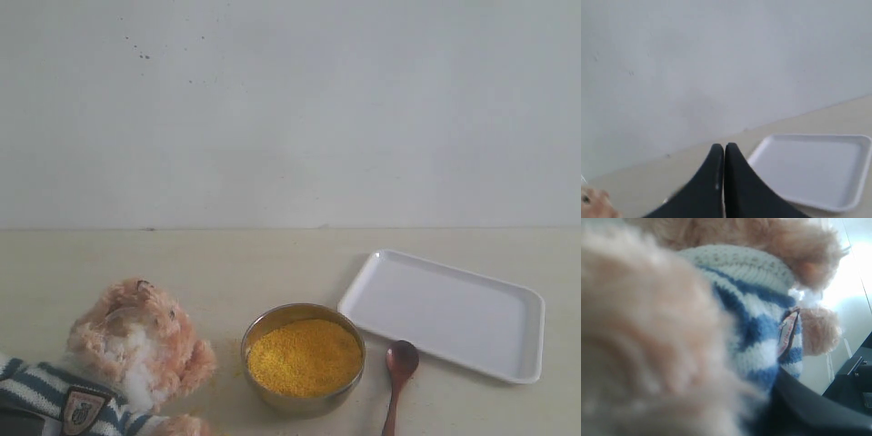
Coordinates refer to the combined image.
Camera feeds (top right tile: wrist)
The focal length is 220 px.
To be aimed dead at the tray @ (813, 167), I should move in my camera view down.
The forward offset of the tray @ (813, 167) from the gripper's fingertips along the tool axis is 278 millimetres.
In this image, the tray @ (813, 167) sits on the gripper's right.
